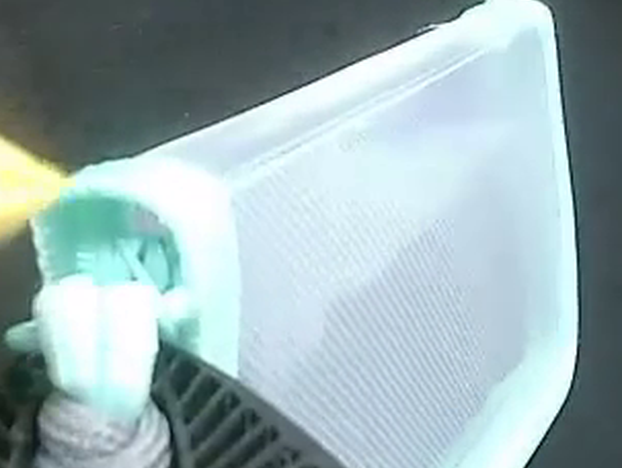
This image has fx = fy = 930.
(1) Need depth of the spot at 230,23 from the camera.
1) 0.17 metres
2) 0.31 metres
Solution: 2) 0.31 metres
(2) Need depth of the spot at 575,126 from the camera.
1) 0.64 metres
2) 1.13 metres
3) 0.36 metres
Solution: 3) 0.36 metres
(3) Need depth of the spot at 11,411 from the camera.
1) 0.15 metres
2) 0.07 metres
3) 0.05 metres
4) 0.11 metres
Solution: 4) 0.11 metres
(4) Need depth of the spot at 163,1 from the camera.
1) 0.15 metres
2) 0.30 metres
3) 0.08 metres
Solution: 2) 0.30 metres
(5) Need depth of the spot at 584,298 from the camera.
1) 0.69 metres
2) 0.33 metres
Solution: 2) 0.33 metres
